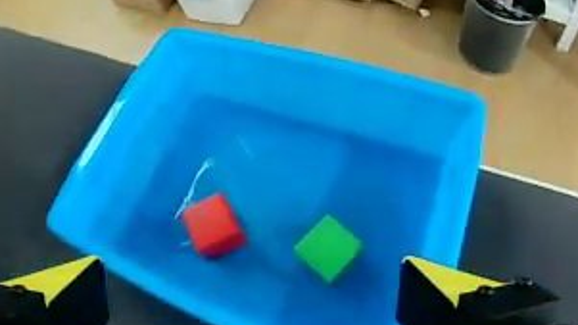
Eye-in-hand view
(1) After rotating the image a quarter turn to the left, would the green cube at (327,249) sit below or above the red cube at (212,225)?
Solution: above
(2) If the photo were rotated 180 degrees, which side of the red cube at (212,225) would the green cube at (327,249) be on, right or left?
Solution: left
